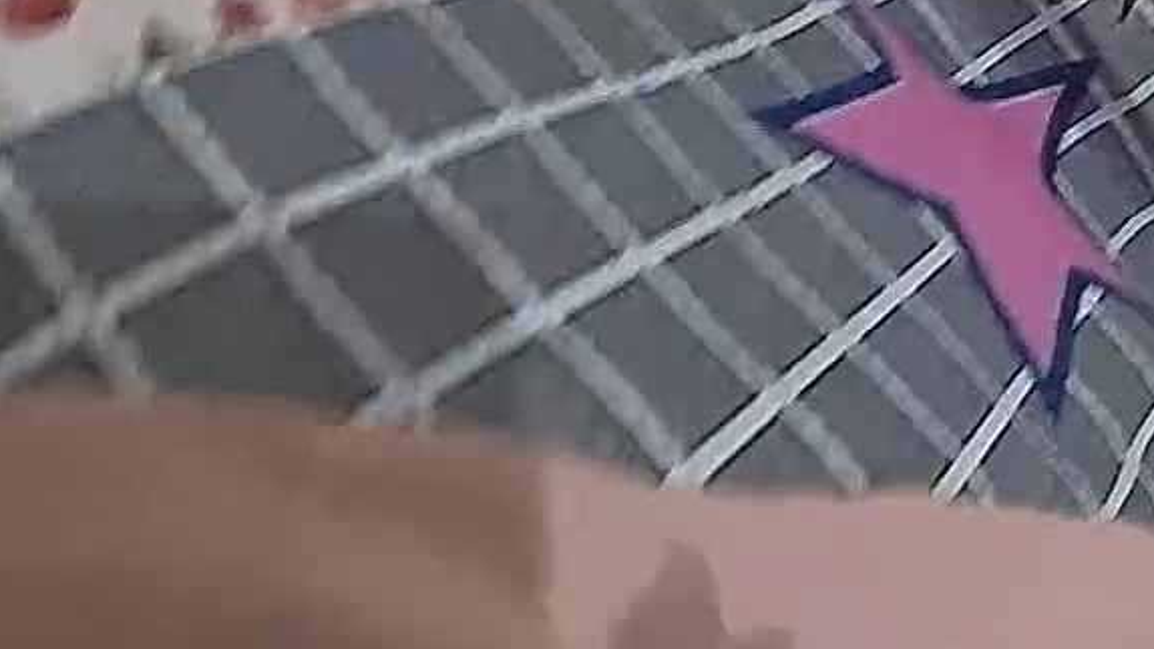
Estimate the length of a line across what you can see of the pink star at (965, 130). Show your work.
True size: about 13.0 cm
Endpoints: (851, 17), (1124, 287)
Apparent size = sqrt((1124 - 851)^2 + (287 - 17)^2) = 384 px
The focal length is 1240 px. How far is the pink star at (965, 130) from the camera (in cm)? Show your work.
Distance = focal length * true size / apparent size = 1240 * 13.0 / 384 = 42.0 cm
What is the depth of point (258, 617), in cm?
17.4
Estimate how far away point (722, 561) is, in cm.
22.0
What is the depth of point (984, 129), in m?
0.42
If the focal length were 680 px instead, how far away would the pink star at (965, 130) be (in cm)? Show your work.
Distance = focal length * true size / apparent size = 680 * 13.0 / 384 = 23.0 cm
